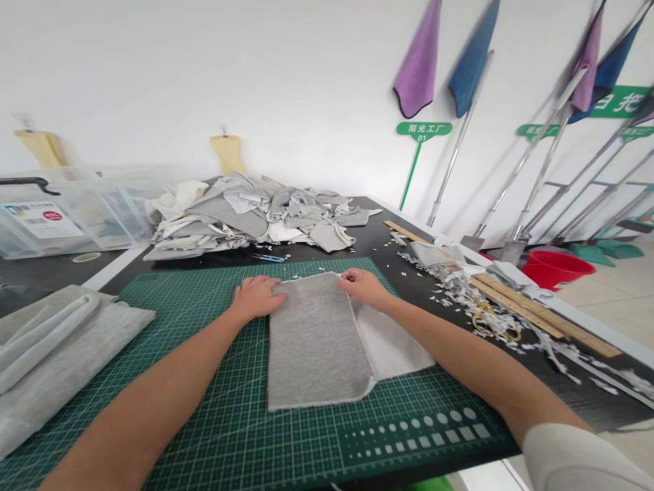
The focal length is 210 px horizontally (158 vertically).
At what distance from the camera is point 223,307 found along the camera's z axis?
1.417 ft

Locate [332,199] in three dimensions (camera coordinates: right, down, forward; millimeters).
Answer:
(24, -267, 917)

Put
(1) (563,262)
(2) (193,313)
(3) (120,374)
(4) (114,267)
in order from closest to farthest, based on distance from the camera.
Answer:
(3) (120,374), (2) (193,313), (4) (114,267), (1) (563,262)

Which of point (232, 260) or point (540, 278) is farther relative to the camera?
point (540, 278)

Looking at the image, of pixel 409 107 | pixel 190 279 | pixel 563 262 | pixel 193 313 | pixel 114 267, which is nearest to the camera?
pixel 193 313

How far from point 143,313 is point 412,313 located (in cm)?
48.8

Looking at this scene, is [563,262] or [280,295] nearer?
[280,295]

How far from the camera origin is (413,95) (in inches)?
37.97

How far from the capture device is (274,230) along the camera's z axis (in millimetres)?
693

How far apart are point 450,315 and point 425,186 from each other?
3.975 ft

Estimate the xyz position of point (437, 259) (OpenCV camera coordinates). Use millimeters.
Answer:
(292, 49, 565)

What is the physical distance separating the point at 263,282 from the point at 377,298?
229mm

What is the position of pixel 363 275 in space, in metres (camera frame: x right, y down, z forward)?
(0.070, 0.076, 0.406)

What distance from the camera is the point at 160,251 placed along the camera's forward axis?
23.60 inches

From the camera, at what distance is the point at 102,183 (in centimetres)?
82.8

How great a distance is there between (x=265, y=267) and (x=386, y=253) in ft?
1.189

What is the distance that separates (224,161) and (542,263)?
2271mm

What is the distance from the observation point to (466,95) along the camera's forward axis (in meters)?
0.979

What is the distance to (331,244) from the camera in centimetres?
65.9

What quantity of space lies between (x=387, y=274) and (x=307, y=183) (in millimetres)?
877

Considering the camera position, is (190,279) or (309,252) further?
(309,252)

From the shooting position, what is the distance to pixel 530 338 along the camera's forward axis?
384mm

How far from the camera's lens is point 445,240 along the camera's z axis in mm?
701
